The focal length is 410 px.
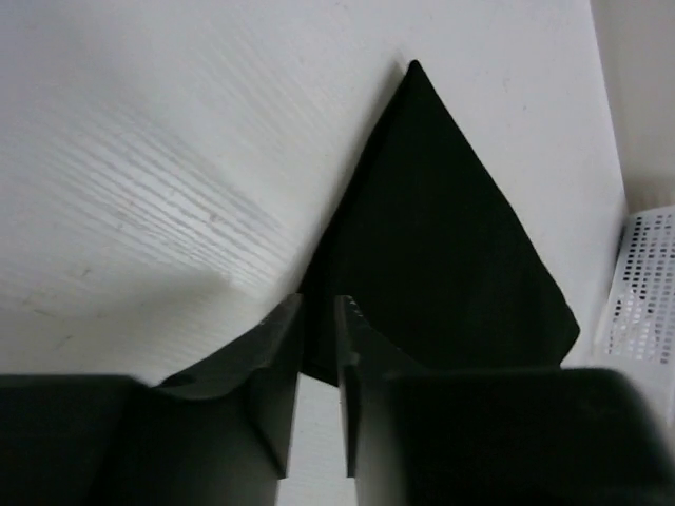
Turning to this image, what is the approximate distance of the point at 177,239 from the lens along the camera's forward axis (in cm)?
14.6

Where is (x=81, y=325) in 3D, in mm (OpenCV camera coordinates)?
(-77, 21, 127)

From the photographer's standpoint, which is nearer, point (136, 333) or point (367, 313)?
point (136, 333)

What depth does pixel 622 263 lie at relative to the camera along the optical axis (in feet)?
2.215

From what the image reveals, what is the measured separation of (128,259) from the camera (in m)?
0.134

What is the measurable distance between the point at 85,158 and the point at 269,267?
3.11 inches

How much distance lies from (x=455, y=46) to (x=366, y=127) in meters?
0.105

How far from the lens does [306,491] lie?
209 millimetres

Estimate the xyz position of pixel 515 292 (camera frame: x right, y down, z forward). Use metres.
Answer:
(0.162, 0.029, 0.357)

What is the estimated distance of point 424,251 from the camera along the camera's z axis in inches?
9.69

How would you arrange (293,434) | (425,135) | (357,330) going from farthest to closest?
(425,135), (293,434), (357,330)

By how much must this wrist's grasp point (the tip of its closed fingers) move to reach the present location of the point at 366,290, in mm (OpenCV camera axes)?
(24, 0, 62)

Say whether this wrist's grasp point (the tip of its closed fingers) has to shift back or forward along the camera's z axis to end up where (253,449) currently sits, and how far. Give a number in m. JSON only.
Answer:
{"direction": "back", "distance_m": 0.085}

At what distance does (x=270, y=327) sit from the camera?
0.358 ft

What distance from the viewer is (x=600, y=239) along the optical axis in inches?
23.35

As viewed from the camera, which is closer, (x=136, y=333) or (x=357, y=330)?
(x=357, y=330)

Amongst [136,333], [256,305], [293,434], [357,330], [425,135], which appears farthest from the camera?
[425,135]

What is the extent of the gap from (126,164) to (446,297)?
20.7 cm

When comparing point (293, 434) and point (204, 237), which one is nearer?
point (204, 237)

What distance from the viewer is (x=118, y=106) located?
0.127 meters

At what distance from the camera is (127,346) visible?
0.451 ft

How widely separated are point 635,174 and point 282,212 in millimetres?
751

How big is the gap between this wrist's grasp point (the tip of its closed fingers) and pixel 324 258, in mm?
47

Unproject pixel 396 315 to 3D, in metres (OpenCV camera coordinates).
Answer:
(0.037, 0.032, 0.232)

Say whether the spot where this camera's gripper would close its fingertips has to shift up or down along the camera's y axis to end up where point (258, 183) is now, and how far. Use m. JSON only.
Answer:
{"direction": "up", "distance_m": 0.047}

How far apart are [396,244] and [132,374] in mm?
143

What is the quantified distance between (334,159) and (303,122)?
0.025 meters
